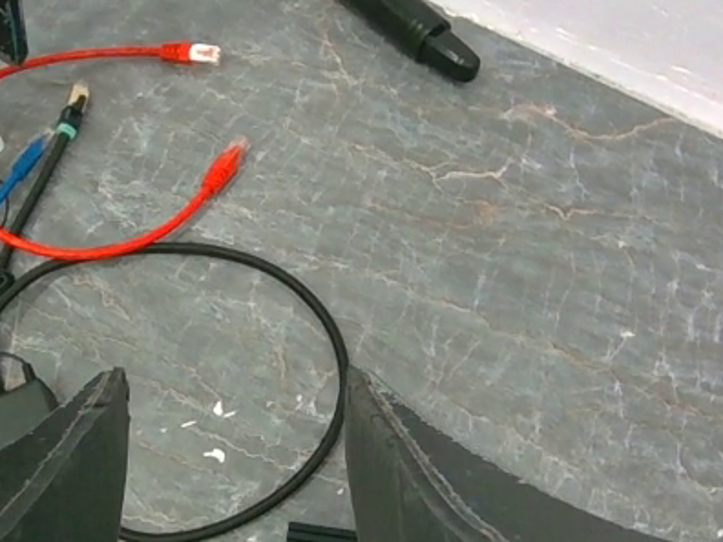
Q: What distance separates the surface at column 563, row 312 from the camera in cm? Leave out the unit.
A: 45.1
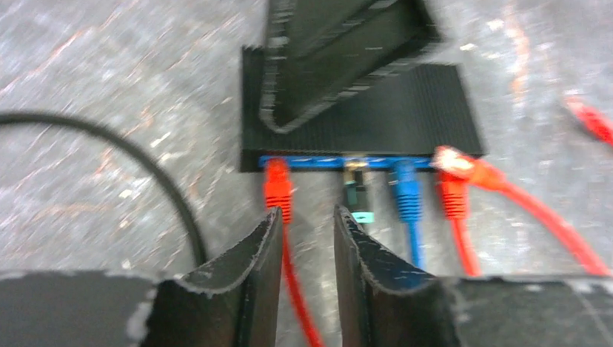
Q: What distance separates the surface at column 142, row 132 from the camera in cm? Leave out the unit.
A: 17.7
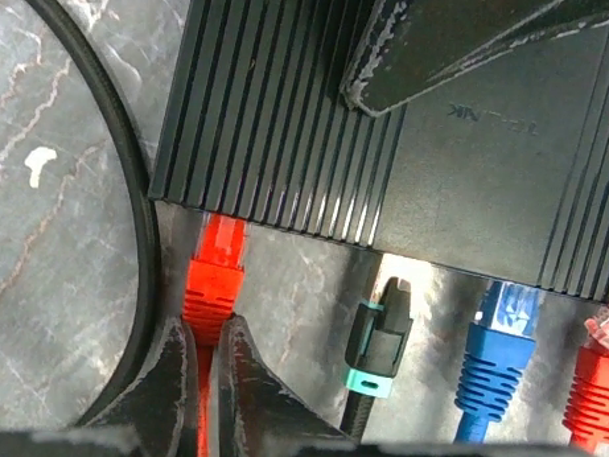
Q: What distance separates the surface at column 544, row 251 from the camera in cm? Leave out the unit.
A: 13.9
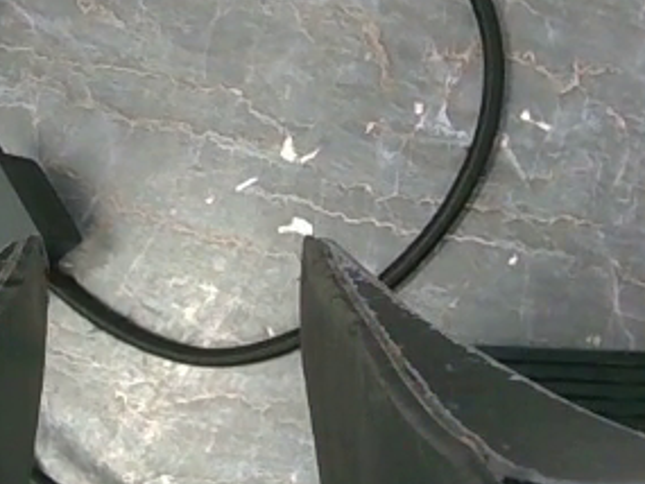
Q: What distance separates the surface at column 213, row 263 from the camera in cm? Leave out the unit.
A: 31.5
